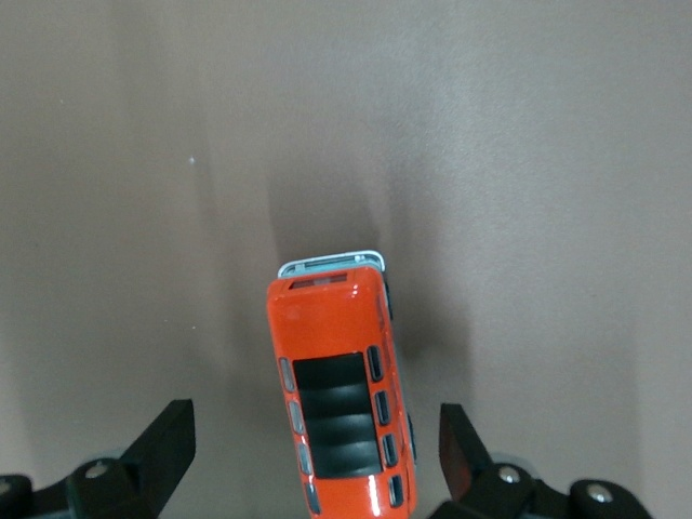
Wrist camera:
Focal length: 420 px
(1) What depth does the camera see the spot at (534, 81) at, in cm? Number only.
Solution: 18.5
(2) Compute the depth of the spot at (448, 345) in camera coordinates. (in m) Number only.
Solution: 0.206
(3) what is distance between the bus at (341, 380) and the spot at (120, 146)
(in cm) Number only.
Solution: 16.0
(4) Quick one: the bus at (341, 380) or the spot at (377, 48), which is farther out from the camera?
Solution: spot at (377, 48)
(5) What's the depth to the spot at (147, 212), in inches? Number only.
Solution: 8.4
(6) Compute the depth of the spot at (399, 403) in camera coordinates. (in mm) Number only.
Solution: 173
